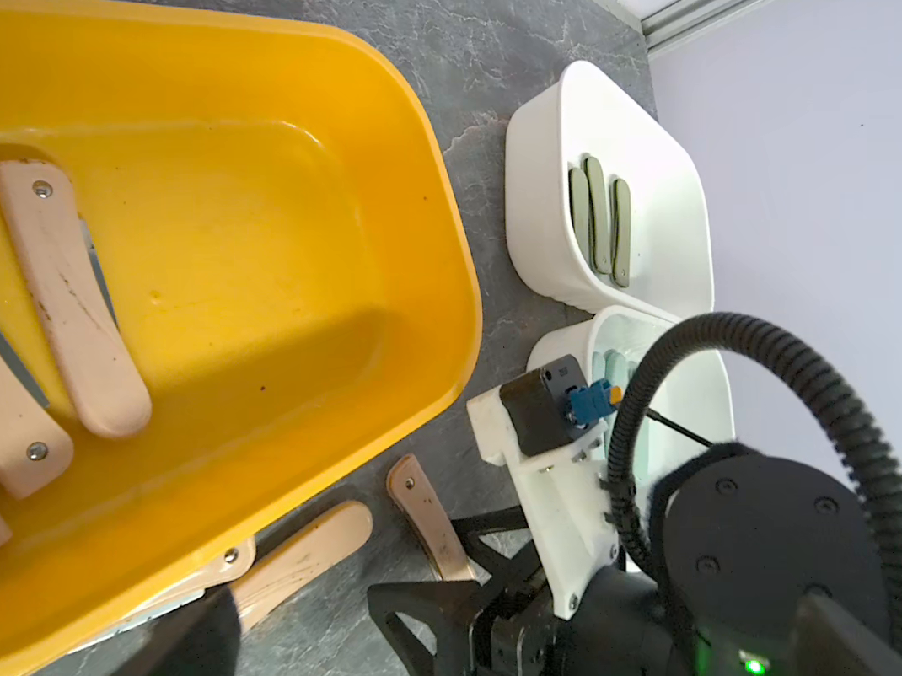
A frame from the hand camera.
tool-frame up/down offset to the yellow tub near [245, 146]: 3.1 cm up
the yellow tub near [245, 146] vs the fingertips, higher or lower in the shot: higher
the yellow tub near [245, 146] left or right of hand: left
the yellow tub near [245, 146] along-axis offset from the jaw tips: 21.7 cm
